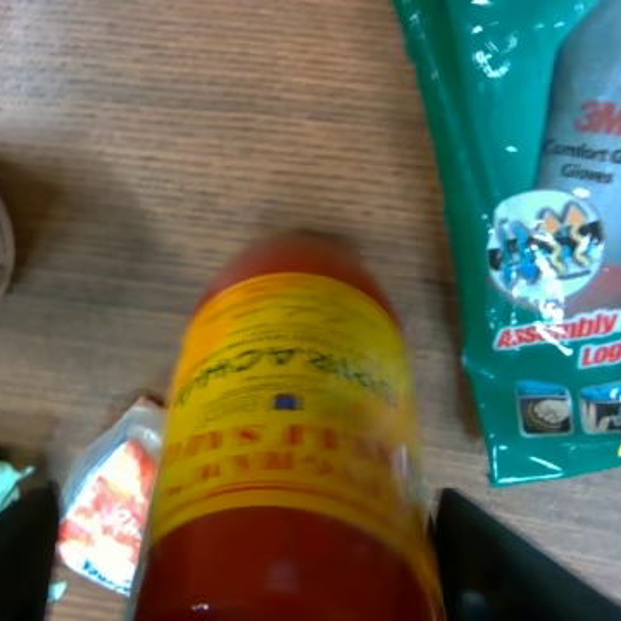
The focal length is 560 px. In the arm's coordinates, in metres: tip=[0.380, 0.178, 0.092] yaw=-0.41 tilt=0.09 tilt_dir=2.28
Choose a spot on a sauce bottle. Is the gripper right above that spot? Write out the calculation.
Sauce bottle: at (287, 540)
Going straight down, the gripper lands at: (269, 295)
Gap right in the image: about 0.006 m
Gap up in the image: about 0.010 m, ignoring height (the point only appears below the landing spot because of the viewpoint)
Image right, in the arm's axes = (cos(yaw), sin(yaw)) = (cos(-0.41), sin(-0.41)) = (0.917, -0.399)
Image up, in the arm's axes = (-sin(yaw), cos(yaw)) = (0.399, 0.917)
Move = gap right * image right + gap up * image up = 0.006 * (0.917, -0.399) + 0.010 * (0.399, 0.917) = (0.009, 0.007) m
Target = tip + move = (0.380, 0.178) + (0.009, 0.007) = (0.389, 0.185) m
Length of the move = sqrt(0.009^2 + 0.007^2) = 0.011 m
Lined up (within 0.02 m)? 0.011 < 0.02, so yes
